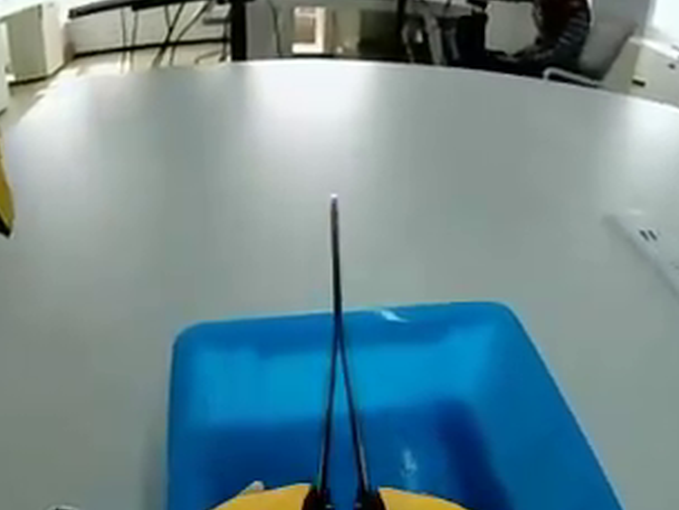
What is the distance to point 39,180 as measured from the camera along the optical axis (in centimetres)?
33.9

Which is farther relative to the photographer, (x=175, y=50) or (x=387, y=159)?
(x=175, y=50)

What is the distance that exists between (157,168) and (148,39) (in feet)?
13.557

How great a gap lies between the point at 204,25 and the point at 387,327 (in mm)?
3983

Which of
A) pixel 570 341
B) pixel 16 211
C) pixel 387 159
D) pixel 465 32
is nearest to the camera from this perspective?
pixel 570 341

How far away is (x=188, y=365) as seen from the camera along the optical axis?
0.140m

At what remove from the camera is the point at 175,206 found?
31.0cm

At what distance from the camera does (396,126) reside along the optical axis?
1.503 ft

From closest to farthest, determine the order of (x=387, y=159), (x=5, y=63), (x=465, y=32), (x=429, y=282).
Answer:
(x=429, y=282)
(x=387, y=159)
(x=465, y=32)
(x=5, y=63)

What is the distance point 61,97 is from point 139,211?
14.50 inches

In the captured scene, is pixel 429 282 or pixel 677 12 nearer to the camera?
pixel 429 282

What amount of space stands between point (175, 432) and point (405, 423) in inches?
3.85

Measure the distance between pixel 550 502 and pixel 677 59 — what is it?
3082 millimetres

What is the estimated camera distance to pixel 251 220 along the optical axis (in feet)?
0.990

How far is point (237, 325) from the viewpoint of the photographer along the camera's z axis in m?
0.154

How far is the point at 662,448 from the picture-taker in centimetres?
17.1

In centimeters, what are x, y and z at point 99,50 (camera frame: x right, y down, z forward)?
(-223.3, -192.6, 370.8)

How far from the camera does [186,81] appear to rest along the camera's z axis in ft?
1.851

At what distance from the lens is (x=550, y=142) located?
47.2 cm

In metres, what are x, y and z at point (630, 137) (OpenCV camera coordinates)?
(0.398, -0.166, 0.546)

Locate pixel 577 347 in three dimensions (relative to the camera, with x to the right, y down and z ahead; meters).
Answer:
(0.126, 0.048, 0.225)

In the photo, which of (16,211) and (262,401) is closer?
(262,401)

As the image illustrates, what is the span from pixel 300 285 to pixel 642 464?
19.6cm
